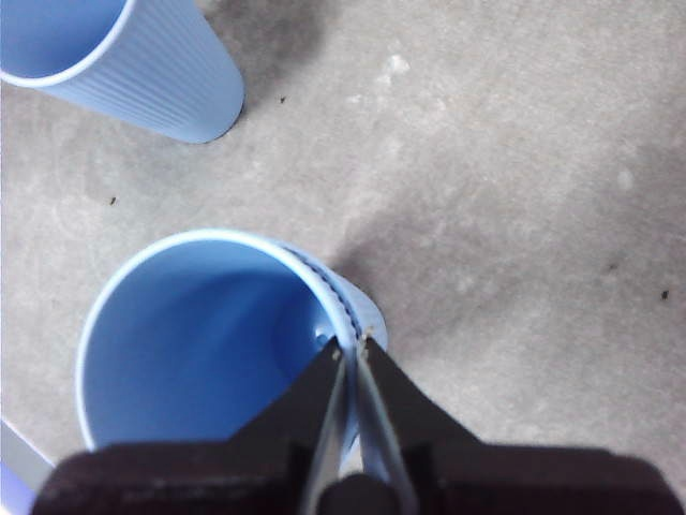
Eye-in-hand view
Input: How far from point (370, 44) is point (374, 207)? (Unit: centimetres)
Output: Close to 9cm.
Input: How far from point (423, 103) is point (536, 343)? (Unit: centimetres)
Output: Close to 13cm.
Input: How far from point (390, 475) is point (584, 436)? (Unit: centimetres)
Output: Close to 18cm.
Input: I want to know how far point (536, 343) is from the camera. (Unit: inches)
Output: It's about 9in away.
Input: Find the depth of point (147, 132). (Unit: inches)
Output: 12in, roughly.
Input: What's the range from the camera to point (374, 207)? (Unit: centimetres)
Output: It's about 26cm away.
